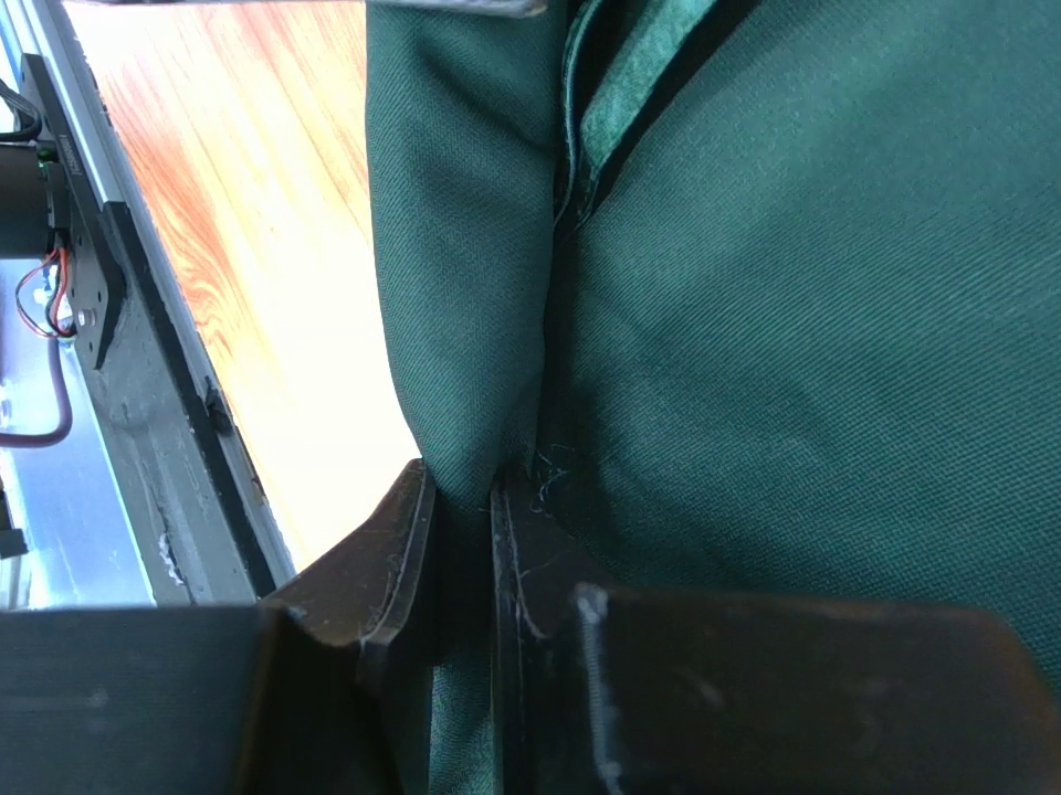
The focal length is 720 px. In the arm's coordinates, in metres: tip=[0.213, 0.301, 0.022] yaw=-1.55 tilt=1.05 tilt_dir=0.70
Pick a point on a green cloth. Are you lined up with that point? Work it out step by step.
Green cloth: pixel (812, 362)
Spot straight below the gripper: (501, 467)
Gap right in the picture ≈ 0.068 m
Gap up in the picture ≈ 0.028 m
Picture right, in the arm's axes = (cos(yaw), sin(yaw)) = (cos(-1.55), sin(-1.55)) = (0.021, -1.000)
Picture up, in the arm's axes = (-sin(yaw), cos(yaw)) = (1.000, 0.021)
Move = gap right × picture right + gap up × picture up = 0.068 × (0.021, -1.000) + 0.028 × (1.000, 0.021) = (0.029, -0.067) m
Target = tip + move = (0.213, 0.301) + (0.029, -0.067) = (0.242, 0.234) m
Distance to move = √(0.029² + (-0.067)²) = 0.073 m
Lined up (within 0.02 m)? 0.073 ≥ 0.02, so no
